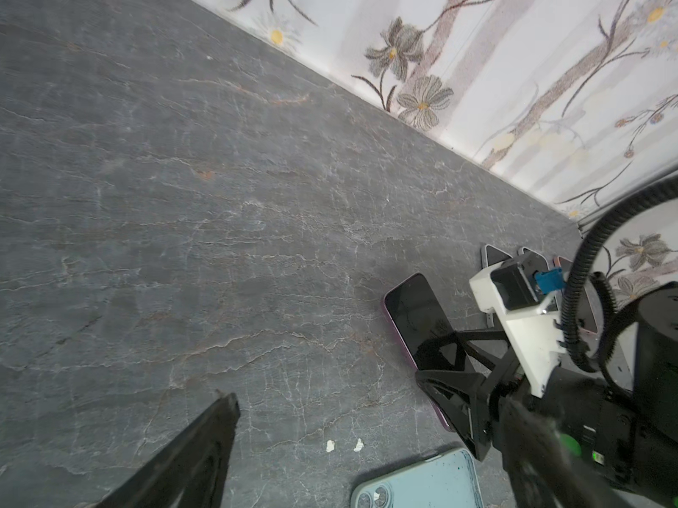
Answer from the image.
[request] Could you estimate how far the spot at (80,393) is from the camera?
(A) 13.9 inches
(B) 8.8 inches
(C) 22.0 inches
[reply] B
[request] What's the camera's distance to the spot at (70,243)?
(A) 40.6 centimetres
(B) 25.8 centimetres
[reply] B
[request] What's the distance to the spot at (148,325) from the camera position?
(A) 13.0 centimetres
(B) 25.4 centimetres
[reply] B
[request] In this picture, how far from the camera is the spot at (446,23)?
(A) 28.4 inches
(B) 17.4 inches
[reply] B
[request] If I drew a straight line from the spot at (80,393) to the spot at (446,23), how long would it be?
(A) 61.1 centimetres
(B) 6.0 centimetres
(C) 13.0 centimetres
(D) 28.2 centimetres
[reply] A
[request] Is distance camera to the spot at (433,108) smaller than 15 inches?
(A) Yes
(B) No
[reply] B
